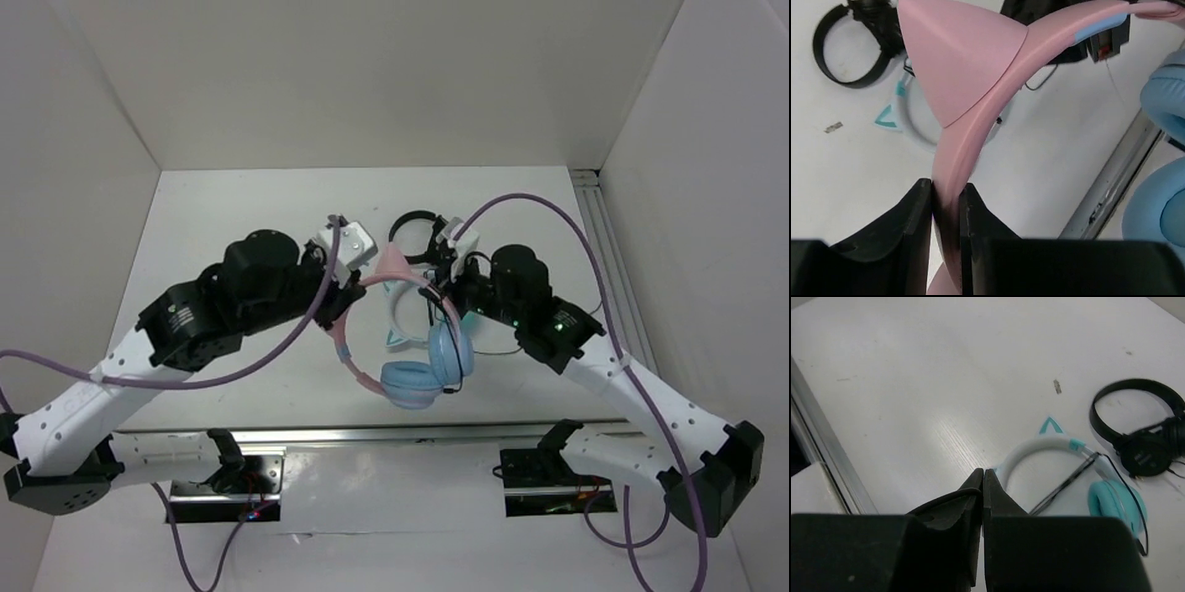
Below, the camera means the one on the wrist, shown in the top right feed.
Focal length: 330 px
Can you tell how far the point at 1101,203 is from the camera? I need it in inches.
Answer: Close to 19.1 in.
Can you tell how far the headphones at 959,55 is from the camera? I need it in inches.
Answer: Close to 4.3 in.
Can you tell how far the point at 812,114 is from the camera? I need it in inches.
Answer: Close to 20.8 in.
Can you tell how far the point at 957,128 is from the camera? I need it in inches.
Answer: Close to 4.6 in.
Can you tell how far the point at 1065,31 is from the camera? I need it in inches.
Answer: Close to 4.4 in.
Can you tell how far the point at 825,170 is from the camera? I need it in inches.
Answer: Close to 19.8 in.
